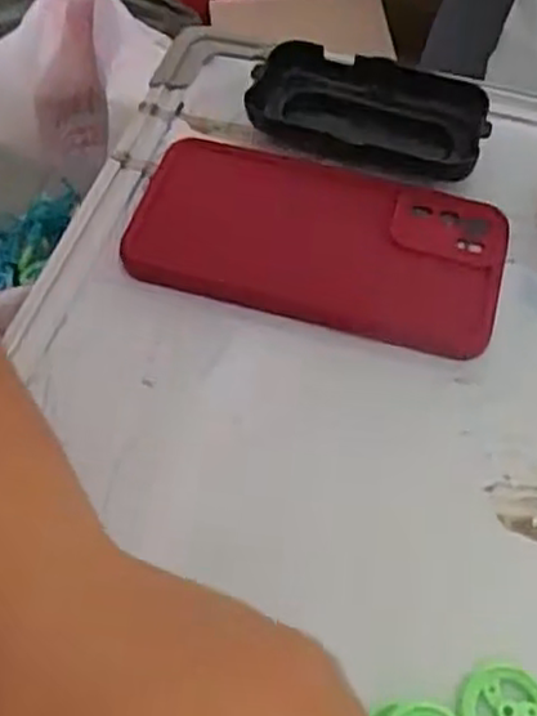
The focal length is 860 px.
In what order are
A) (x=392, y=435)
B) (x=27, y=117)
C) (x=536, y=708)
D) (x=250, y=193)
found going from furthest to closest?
(x=27, y=117), (x=250, y=193), (x=392, y=435), (x=536, y=708)

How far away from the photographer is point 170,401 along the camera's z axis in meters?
0.356

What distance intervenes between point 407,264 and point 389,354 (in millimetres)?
40

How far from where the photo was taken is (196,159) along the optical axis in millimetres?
394

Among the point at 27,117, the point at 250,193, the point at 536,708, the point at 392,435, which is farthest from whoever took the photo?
the point at 27,117

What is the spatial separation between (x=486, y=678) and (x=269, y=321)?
157 mm

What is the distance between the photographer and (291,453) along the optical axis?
35.3cm

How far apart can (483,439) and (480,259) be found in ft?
0.255

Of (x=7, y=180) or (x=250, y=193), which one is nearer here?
(x=250, y=193)

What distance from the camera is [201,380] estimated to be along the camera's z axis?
0.356 metres

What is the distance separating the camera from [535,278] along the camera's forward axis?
0.368m

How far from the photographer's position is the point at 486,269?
35.8 cm

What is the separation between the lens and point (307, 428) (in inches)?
13.84

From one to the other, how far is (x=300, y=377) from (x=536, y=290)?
0.110 meters

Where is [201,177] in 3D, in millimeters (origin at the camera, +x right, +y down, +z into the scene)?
(-31, -83, 387)

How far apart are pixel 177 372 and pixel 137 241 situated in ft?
0.204

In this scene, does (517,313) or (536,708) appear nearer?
(536,708)

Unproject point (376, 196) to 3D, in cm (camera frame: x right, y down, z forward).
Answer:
(4.9, -7.3, 38.0)

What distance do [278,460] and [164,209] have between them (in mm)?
122

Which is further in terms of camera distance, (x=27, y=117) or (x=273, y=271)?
(x=27, y=117)

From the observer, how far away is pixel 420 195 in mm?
378

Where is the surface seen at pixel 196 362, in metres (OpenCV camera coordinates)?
(-0.029, 0.001, 0.358)

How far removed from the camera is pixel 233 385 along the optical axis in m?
0.357
